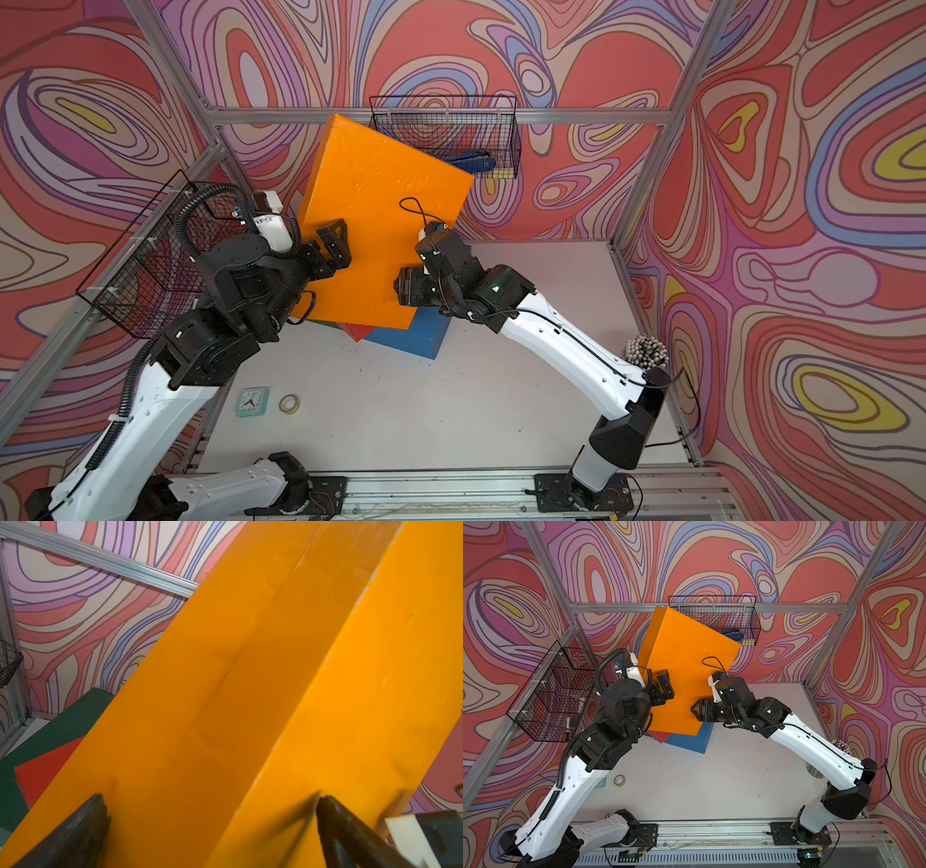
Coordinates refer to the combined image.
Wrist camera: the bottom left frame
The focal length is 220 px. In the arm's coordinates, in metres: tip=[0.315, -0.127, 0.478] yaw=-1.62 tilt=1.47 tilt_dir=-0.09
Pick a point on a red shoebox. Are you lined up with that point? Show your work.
Red shoebox: pixel (45, 772)
Spot straight below the gripper: (210, 807)
Gap right in the image ≈ -0.159 m
Gap up in the image ≈ 0.140 m
Image right, in the arm's axes = (cos(yaw), sin(yaw)) = (cos(-1.62), sin(-1.62)) = (-0.049, -0.999)
Image up, in the arm's axes = (-sin(yaw), cos(yaw)) = (0.999, -0.049)
Move = gap right · image right + gap up · image up = -0.159 · (-0.049, -0.999) + 0.140 · (0.999, -0.049) = (0.148, 0.152) m
Goal = tip + move = (0.315, -0.127) + (0.148, 0.152) = (0.463, 0.025) m
Length of the move = √(0.148² + 0.152²) = 0.212 m
Lined up (within 0.02 m)? 0.212 ≥ 0.02, so no
